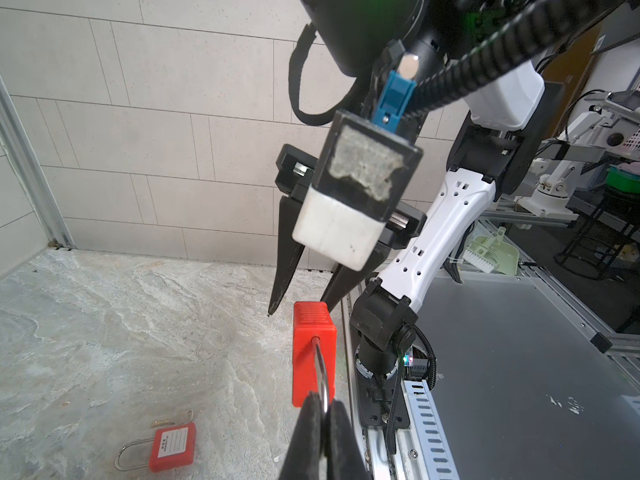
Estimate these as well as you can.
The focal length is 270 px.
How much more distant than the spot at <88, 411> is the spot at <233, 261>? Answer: Around 38.8 centimeters deeper.
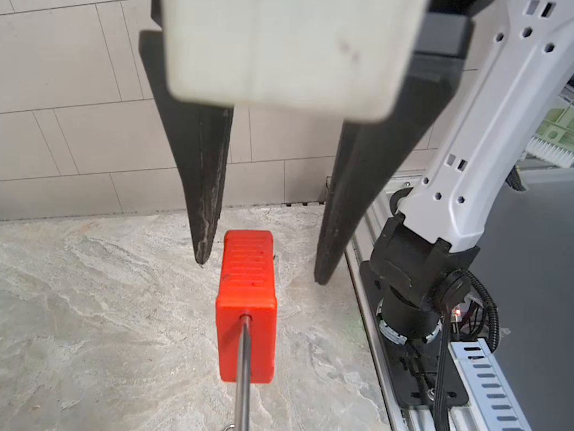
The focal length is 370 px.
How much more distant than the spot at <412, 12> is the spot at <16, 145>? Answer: Around 57.4 centimeters deeper.
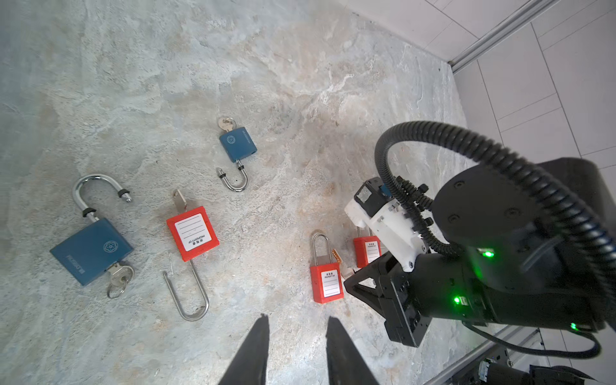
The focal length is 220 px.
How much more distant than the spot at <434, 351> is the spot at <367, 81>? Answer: Around 8.0 centimeters deeper.
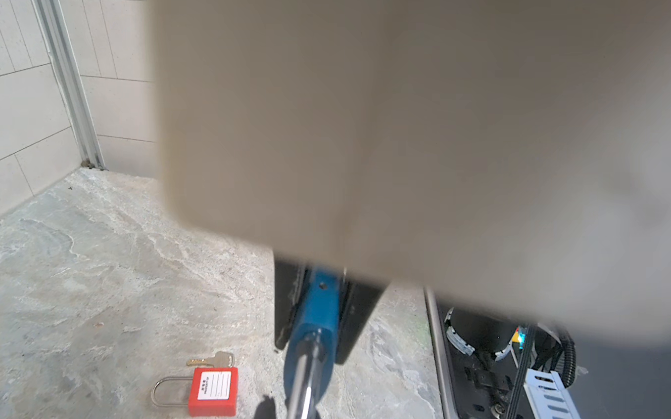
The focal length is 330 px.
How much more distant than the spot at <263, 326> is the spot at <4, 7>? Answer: Around 8.3 centimeters deeper.
